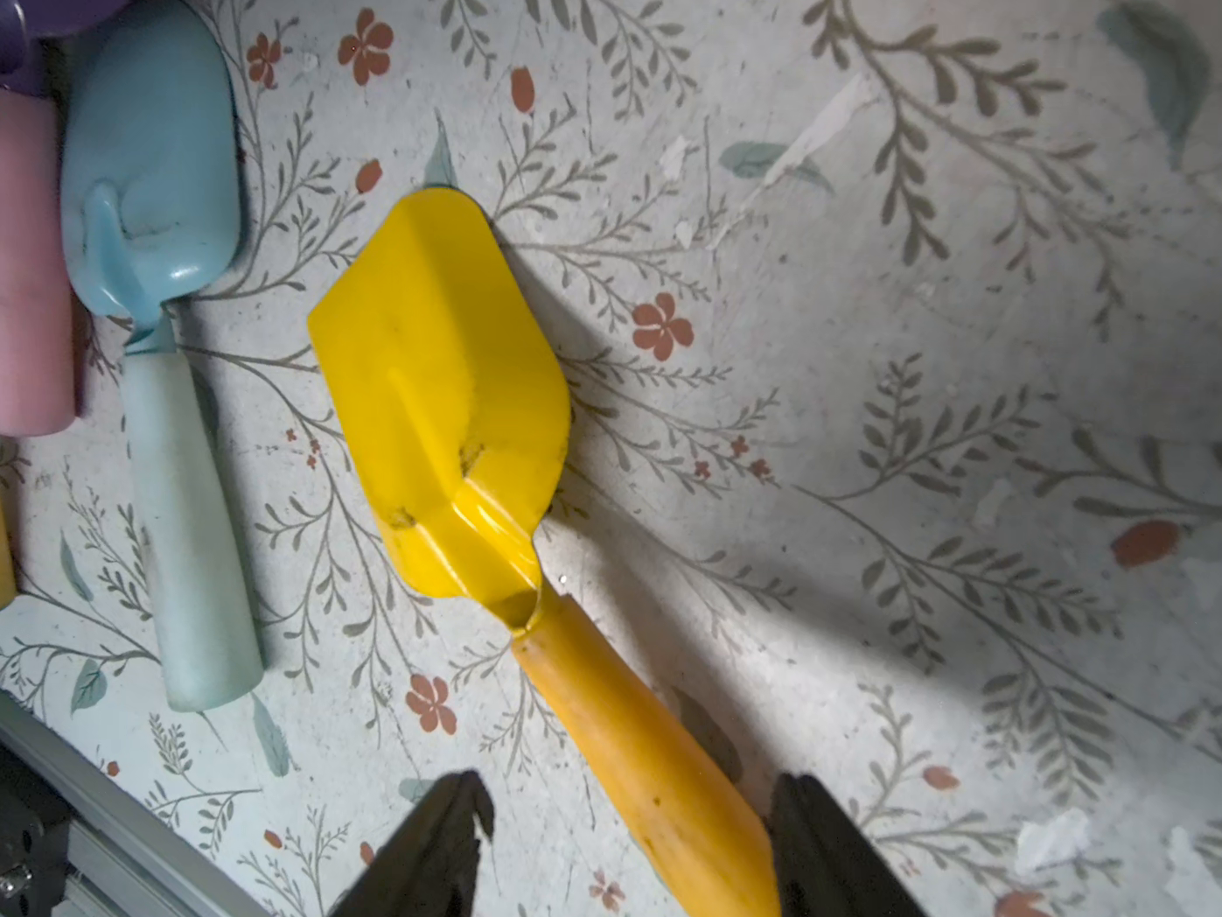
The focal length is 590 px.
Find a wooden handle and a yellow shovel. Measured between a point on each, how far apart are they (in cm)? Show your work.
Wooden handle: pixel (695, 828), depth ≈ 12.3 cm
Yellow shovel: pixel (444, 380), depth ≈ 12.8 cm
Difference across the image ≈ 10.3 cm
Depth difference = 12.8 - 12.3 = 0.5 cm
Total distance = sqrt(difference across the image^2 + depth difference^2) = sqrt(10.3^2 + 0.5^2) = 10.3 cm
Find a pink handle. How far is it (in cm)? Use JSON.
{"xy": [19, 303], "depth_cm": 18.5}
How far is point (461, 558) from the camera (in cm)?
12.9
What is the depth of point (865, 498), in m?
0.13
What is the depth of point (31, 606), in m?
0.25
